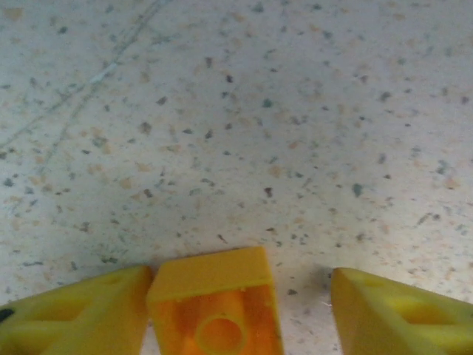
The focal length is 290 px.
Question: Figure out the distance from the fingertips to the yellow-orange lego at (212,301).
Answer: 0.8 in

